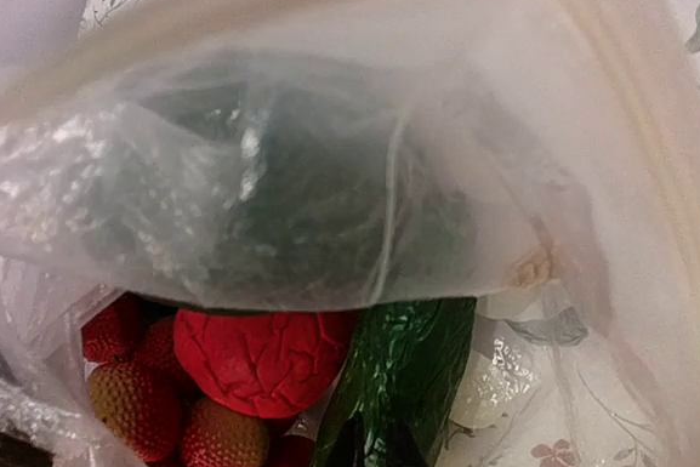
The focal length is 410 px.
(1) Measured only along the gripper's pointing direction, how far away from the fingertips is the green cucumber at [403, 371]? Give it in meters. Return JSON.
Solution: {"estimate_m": 0.019}
